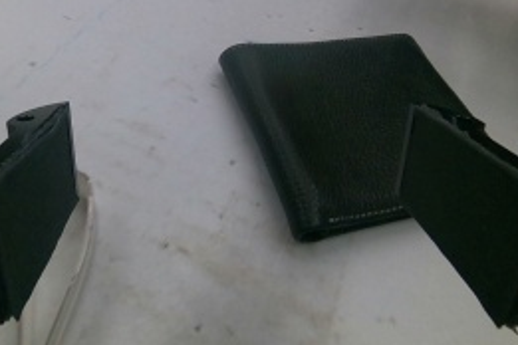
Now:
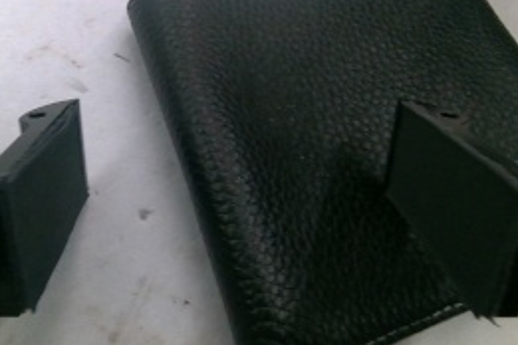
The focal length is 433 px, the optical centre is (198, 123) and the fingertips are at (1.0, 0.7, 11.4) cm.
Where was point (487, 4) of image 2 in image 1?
[428, 62]
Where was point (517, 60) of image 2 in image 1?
[445, 91]
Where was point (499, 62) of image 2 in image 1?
[435, 92]
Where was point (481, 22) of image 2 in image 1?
[424, 71]
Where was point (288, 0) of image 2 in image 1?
[309, 56]
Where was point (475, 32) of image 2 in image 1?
[421, 76]
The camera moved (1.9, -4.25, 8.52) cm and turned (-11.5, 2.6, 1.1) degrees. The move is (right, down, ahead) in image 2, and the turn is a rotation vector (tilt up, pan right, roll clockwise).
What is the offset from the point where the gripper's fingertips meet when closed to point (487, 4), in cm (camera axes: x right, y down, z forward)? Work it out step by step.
Match in image 1: (428, 62)
Lens distortion: small
With the camera's turn undone = (428, 62) rotated by (11.5, -2.6, -1.1) degrees = (412, -32)
Parallax in x = 412 - 487 = -75 px
Pixels from centre = 412 - 198 = 214 px
Depth = (focal length * move right - pixels from centre * move ahead) / parallax = (433 * 1.9 - 214 * 8.52) / (-75) = (822.7 - 1823.28) / (-75) = -1000.58 / (-75) = 13.3 cm
Right of the camera = (x - centre x) * depth / focal length = (487 - 198) * 13.3 / 433 = 8.9 cm
Down from the camera = (y - centre y) * depth / focal length = (4 - 123) * 13.3 / 433 = -3.7 cm
Offset = (right, down, depth) - fingertips = (8.9, -3.7, 13.3) - (1.0, 0.7, 11.4) = (7.9, -4.4, 1.9) cm
Between the fingers? no
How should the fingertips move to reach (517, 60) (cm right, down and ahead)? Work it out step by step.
Match in image 1: (445, 91)
Lens distortion: small
With the camera's turn undone = (445, 91) rotated by (11.5, -2.6, -1.1) degrees = (426, -2)
Parallax in x = 426 - 517 = -91 px
Pixels from centre = 426 - 198 = 228 px
Depth = (focal length * move right - pixels from centre * move ahead) / parallax = (433 * 1.9 - 228 * 8.52) / (-91) = (822.7 - 1942.56) / (-91) = -1119.86 / (-91) = 12.3 cm
Right of the camera = (x - centre x) * depth / focal length = (517 - 198) * 12.3 / 433 = 9.1 cm
Down from the camera = (y - centre y) * depth / focal length = (60 - 123) * 12.3 / 433 = -1.8 cm
Offset = (right, down, depth) - fingertips = (9.1, -1.8, 12.3) - (1.0, 0.7, 11.4) = (8.1, -2.5, 0.9) cm
Between the fingers? no
